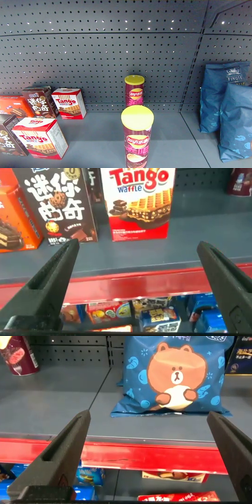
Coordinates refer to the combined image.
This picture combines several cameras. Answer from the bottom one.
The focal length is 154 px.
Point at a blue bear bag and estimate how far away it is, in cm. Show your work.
Location: (174, 376)
Edges: (123, 376), (224, 376)
Size in pixels = 224 − 123 = 101 px
Actual size ≈ 16.5 cm
Distance from the camera = focal length × actual size / size in pixels = 154 × 16.5 / 101 = 25.2 cm
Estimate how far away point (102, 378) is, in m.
0.399
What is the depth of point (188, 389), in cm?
24.8
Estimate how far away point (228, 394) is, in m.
0.344
